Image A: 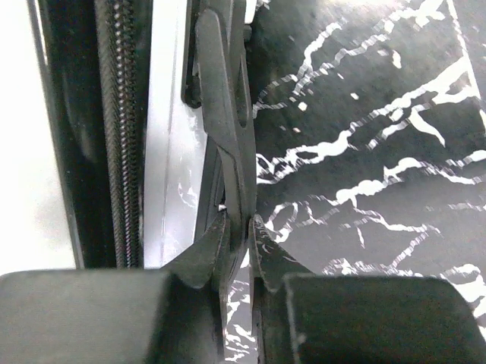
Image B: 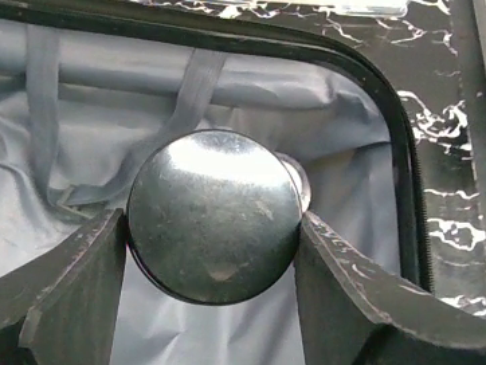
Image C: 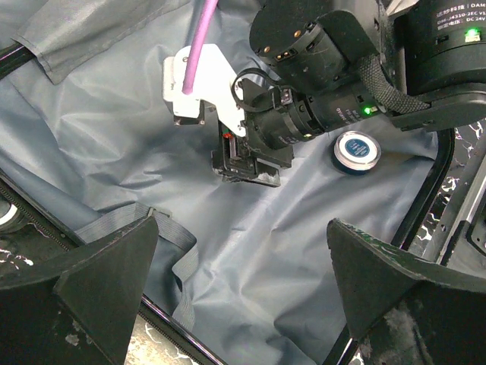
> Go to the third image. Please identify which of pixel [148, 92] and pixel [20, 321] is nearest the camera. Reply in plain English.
Should be pixel [20, 321].
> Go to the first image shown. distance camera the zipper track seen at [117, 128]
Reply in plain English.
Depth: 113 mm.
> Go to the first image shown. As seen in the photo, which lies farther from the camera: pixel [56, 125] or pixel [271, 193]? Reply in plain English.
Pixel [271, 193], by depth.
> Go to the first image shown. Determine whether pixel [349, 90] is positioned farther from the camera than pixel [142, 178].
yes
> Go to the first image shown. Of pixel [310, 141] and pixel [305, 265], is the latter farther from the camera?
yes
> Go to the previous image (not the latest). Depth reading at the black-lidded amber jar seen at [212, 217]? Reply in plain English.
I'd say 131 mm.
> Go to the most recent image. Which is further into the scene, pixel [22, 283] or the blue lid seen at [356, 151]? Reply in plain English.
The blue lid seen at [356, 151] is deeper.
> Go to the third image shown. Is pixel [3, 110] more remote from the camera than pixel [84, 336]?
yes
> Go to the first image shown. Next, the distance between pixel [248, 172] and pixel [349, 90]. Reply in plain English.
About 82 mm, straight-line.
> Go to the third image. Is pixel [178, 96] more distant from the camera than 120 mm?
yes
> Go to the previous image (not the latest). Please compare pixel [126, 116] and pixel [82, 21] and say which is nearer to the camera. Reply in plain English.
Pixel [82, 21] is the nearer one.
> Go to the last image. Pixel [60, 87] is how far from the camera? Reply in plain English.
That's 320 mm.
